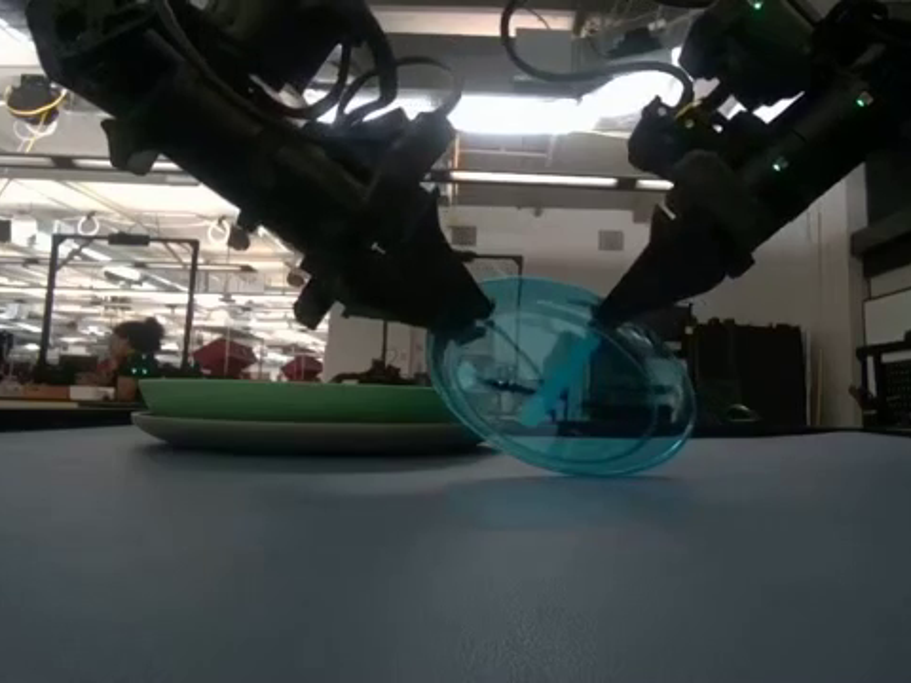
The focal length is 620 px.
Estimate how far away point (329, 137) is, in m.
0.35
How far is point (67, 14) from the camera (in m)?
0.32
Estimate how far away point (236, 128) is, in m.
0.32
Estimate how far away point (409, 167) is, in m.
0.28
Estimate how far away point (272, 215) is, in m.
0.33
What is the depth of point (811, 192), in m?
0.36
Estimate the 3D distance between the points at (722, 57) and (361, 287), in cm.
26.4
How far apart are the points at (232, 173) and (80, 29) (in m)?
0.10
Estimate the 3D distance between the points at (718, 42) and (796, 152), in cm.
8.5
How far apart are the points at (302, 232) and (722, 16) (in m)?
0.28
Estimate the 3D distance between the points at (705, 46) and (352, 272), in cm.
26.2
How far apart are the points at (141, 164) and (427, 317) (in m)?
0.18
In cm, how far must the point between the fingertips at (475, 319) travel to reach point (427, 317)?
2.9
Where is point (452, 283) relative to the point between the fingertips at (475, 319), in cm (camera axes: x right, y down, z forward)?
-1.2, -2.0, -2.7
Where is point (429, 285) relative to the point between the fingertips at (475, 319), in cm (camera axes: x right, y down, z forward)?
-2.3, -1.8, -4.0
